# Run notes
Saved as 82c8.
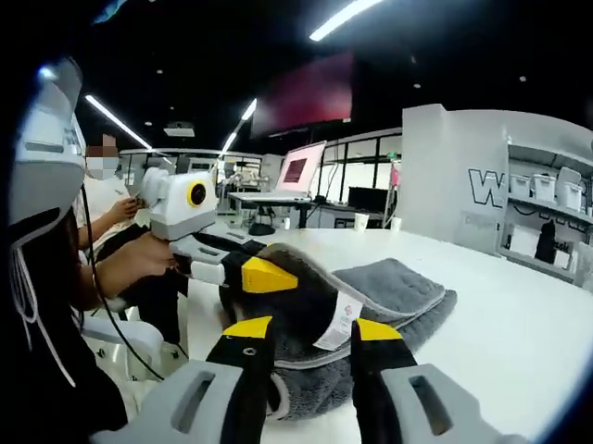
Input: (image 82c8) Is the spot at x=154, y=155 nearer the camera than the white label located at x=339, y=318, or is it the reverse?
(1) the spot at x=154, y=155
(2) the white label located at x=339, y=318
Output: (2)
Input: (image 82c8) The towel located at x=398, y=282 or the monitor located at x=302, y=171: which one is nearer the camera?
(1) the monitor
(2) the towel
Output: (2)
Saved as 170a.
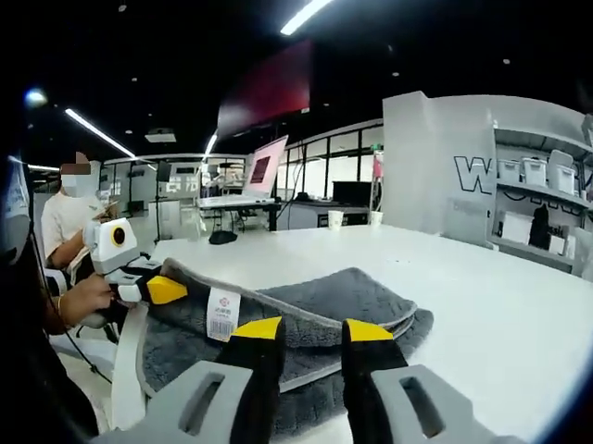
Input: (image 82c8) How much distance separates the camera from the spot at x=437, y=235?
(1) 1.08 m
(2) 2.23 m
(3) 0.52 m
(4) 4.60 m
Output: (2)
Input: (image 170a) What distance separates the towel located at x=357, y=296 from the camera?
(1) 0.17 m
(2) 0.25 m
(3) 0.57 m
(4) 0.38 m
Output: (2)
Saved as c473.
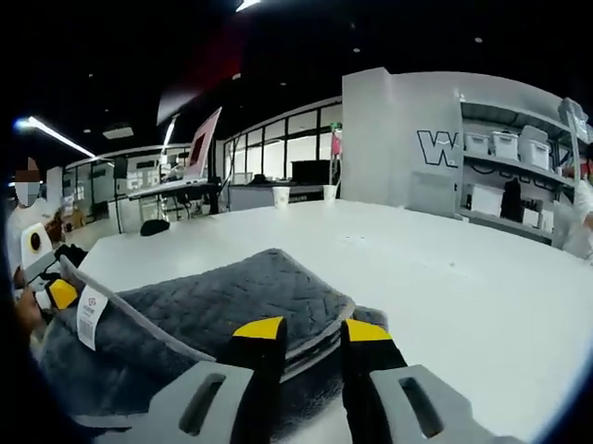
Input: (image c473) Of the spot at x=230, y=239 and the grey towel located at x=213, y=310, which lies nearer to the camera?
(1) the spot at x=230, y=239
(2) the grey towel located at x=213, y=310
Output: (2)
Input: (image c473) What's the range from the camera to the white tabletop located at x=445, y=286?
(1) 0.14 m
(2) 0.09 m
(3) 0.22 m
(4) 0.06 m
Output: (3)
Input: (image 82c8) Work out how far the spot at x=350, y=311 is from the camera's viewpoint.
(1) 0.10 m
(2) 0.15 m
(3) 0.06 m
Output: (2)
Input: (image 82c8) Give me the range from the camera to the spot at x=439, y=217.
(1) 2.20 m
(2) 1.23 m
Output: (1)
